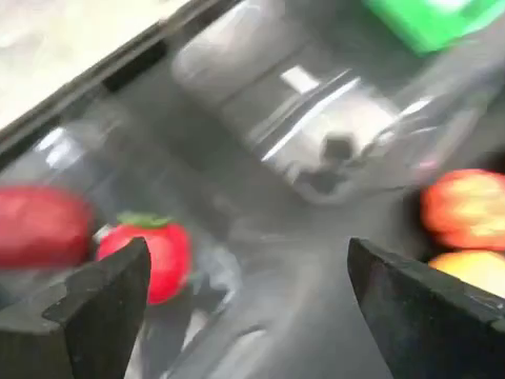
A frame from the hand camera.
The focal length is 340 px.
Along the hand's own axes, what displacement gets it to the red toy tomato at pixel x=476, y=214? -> right by 220 mm; down by 67 mm; forward by 185 mm
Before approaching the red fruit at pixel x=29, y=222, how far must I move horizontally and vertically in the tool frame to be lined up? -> left by 149 mm; down by 49 mm
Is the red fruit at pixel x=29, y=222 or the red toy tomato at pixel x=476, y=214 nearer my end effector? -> the red fruit
